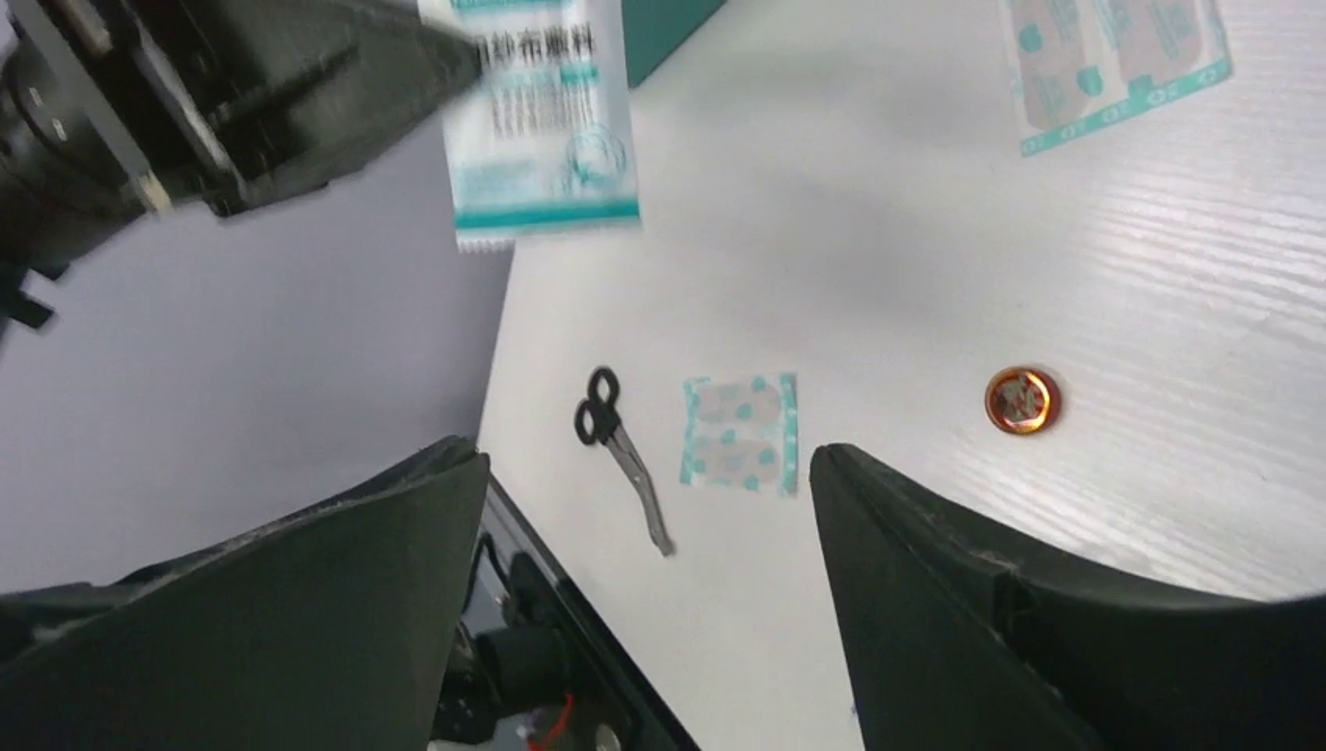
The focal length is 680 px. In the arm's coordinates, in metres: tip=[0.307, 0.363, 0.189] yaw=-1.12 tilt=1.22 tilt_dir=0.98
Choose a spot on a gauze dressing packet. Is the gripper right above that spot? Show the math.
Gauze dressing packet: pixel (540, 149)
Going straight down, the gripper lands at: (1030, 443)
Error right in the image ≈ -0.050 m
Error up in the image ≈ 0.085 m
Image right, in the arm's axes = (cos(yaw), sin(yaw)) = (cos(-1.12), sin(-1.12)) = (0.436, -0.900)
Image up, in the arm's axes = (-sin(yaw), cos(yaw)) = (0.900, 0.436)
Move = error right * image right + error up * image up = -0.050 * (0.436, -0.900) + 0.085 * (0.900, 0.436) = (0.055, 0.082) m
Target = tip + move = (0.307, 0.363) + (0.055, 0.082) = (0.362, 0.445) m
Length of the move = sqrt(0.055^2 + 0.082^2) = 0.099 m
Lined up (within 0.02 m)? 0.099 >= 0.02, so no
